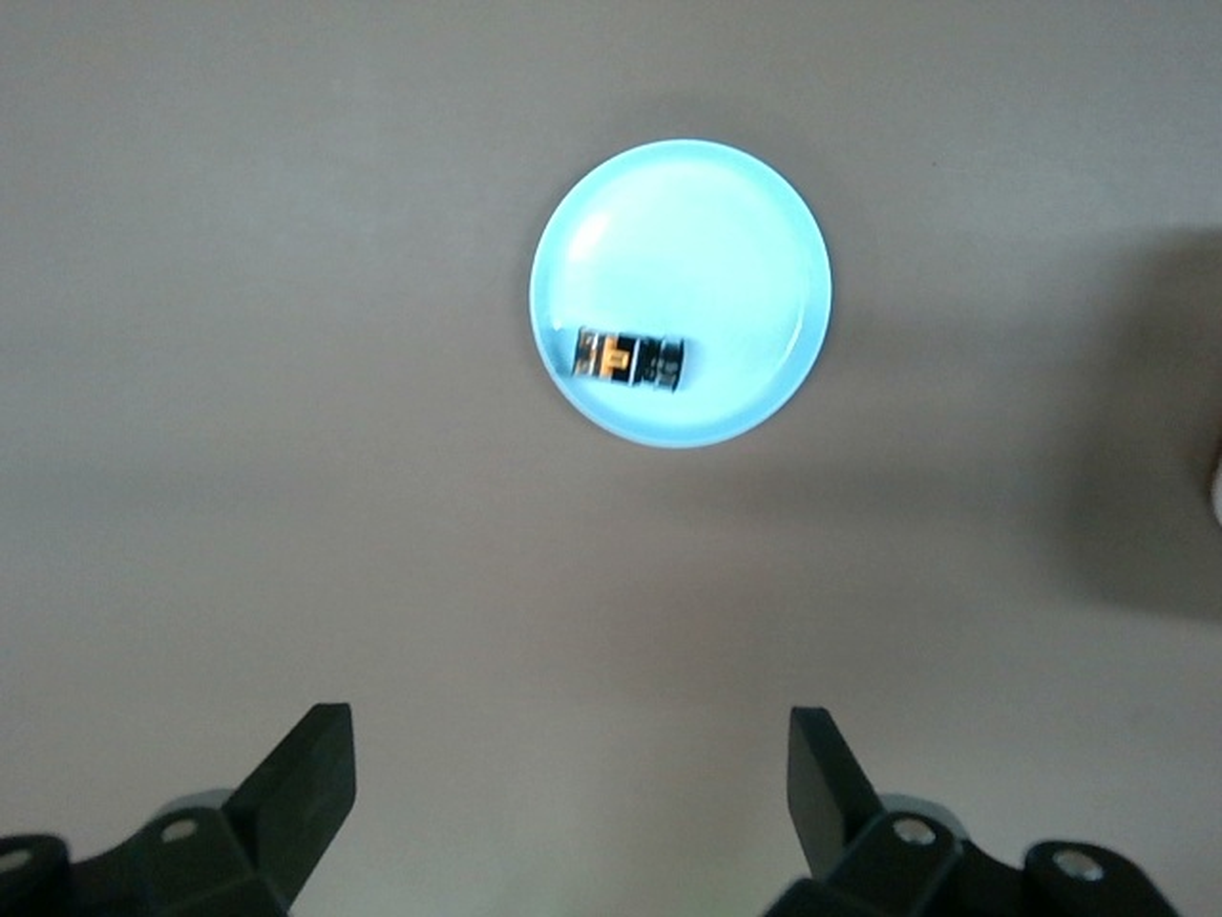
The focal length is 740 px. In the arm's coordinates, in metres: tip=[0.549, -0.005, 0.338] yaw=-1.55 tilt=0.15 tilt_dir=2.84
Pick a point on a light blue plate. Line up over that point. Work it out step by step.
Light blue plate: pixel (684, 239)
Where the gripper would land: (624, 443)
Offset right in the picture ~ 0.040 m
Offset up in the picture ~ 0.131 m
Picture right, in the arm's axes = (cos(yaw), sin(yaw)) = (cos(-1.55), sin(-1.55)) = (0.021, -1.000)
Picture up, in the arm's axes = (-sin(yaw), cos(yaw)) = (1.000, 0.021)
Move = offset right * picture right + offset up * picture up = 0.040 * (0.021, -1.000) + 0.131 * (1.000, 0.021) = (0.132, -0.037) m
Goal = tip + move = (0.549, -0.005) + (0.132, -0.037) = (0.681, -0.042) m
Distance to move = sqrt(0.132**2 + (-0.037)**2) = 0.137 m
Lined up already (within 0.02 m)? 0.137 >= 0.02, so no
